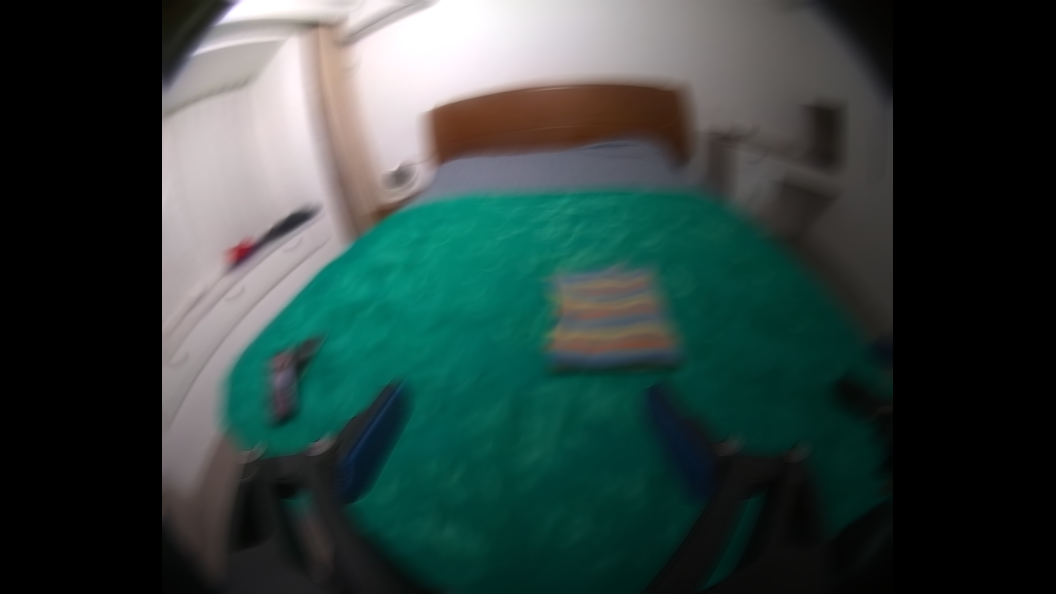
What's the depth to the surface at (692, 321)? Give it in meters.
0.402 meters

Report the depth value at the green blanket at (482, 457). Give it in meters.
0.282 meters

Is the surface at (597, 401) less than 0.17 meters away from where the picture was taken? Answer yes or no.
no

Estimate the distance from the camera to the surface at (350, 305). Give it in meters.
0.578 meters

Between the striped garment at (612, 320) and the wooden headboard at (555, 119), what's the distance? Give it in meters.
1.663 meters

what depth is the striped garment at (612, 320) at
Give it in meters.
0.410 meters

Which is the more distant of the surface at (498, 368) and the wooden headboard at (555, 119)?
the wooden headboard at (555, 119)

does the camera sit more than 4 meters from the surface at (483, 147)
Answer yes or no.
no

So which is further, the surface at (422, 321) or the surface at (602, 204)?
the surface at (602, 204)

